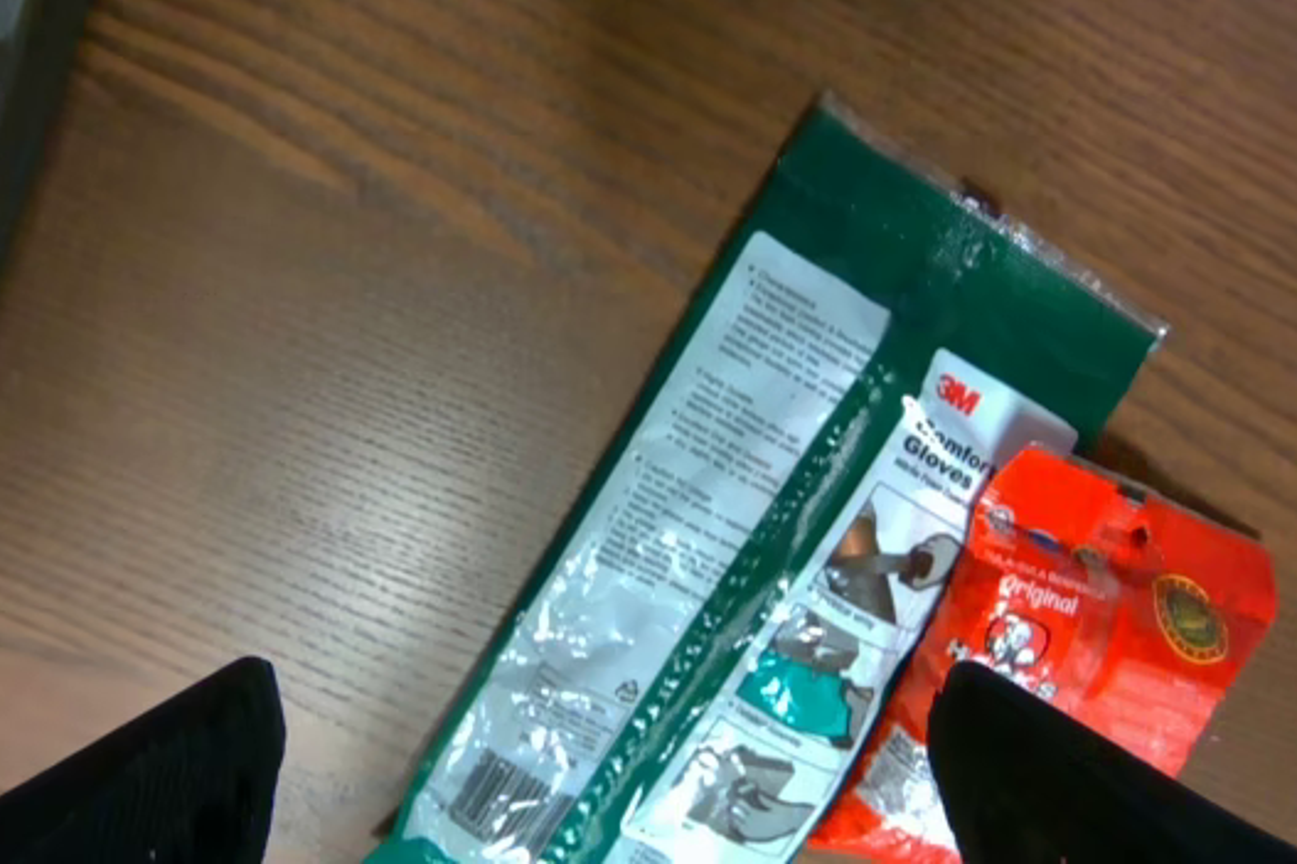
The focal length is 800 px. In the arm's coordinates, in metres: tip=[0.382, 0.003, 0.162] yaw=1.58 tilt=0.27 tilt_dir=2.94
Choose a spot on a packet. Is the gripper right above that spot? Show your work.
Packet: pixel (894, 345)
Spot straight below the gripper: (568, 425)
Error right in the image ≈ 0.101 m
Error up in the image ≈ 0.028 m
Image right, in the arm's axes = (cos(yaw), sin(yaw)) = (cos(1.58), sin(1.58)) = (-0.009, 1.000)
Image up, in the arm's axes = (-sin(yaw), cos(yaw)) = (-1.000, -0.009)
Move = error right × image right + error up × image up = 0.101 × (-0.009, 1.000) + 0.028 × (-1.000, -0.009) = (-0.029, 0.101) m
New position = tip + move = (0.382, 0.003) + (-0.029, 0.101) = (0.353, 0.104) m
Distance to move = √((-0.029)² + 0.101²) = 0.105 m
Lined up (within 0.02 m)? 0.105 ≥ 0.02, so no
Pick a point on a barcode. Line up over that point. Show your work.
Barcode: pixel (505, 811)
Spot straight below the gripper: (568, 425)
Error right in the image ≈ -0.021 m
Error up in the image ≈ -0.137 m
Image right, in the arm's axes = (cos(yaw), sin(yaw)) = (cos(1.58), sin(1.58)) = (-0.009, 1.000)
Image up, in the arm's axes = (-sin(yaw), cos(yaw)) = (-1.000, -0.009)
Move = error right × image right + error up × image up = -0.021 × (-0.009, 1.000) + (-0.137) × (-1.000, -0.009) = (0.137, -0.020) m
New position = tip + move = (0.382, 0.003) + (0.137, -0.020) = (0.519, -0.017) m
Distance to move = √(0.137² + (-0.020)²) = 0.138 m
Lined up before the move (within 0.02 m)? 0.138 ≥ 0.02, so no
